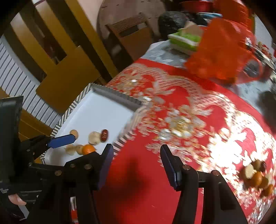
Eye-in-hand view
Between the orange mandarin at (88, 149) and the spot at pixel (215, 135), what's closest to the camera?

the spot at pixel (215, 135)

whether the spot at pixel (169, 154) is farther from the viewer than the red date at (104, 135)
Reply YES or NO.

NO

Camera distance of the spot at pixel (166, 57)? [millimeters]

340 millimeters

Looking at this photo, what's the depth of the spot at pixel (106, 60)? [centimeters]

70.0 centimeters

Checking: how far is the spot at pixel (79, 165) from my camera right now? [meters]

0.073 meters

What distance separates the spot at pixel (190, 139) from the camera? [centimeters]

18.2 centimeters

